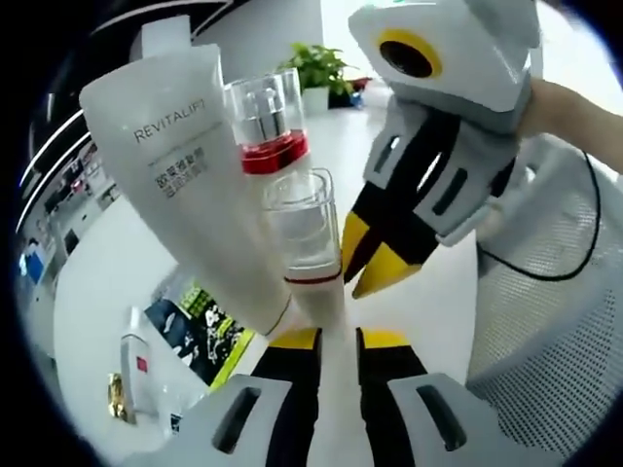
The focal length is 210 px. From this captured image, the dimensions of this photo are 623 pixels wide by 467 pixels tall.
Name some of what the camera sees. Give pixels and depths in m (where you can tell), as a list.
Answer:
- white mesh chair (554, 330)
- small white box (136, 367)
- red collar (275, 155): 0.090 m
- dark printed packet (196, 337): 0.144 m
- potted plant (320, 72): 0.623 m
- small white bottle (310, 242)

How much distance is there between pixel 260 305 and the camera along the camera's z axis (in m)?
0.107

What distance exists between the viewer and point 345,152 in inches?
16.09

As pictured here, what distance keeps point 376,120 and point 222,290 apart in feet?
2.379

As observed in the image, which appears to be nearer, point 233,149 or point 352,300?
point 233,149

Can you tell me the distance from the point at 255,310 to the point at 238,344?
68 mm

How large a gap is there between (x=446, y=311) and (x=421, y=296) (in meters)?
0.028

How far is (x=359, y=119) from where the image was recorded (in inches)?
25.98

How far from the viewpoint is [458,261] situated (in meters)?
0.187

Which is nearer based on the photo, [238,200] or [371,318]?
[238,200]

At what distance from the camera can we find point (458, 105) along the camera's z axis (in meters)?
0.065

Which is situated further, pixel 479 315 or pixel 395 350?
pixel 479 315

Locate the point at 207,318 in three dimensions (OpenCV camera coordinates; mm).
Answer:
(-116, 74, 158)

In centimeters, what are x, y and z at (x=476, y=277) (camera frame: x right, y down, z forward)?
(14.7, 3.9, 16.8)

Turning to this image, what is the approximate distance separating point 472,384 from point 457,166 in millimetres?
155

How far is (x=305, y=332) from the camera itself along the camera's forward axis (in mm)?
104

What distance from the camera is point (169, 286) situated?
0.186m

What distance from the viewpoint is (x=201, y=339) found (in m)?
0.143
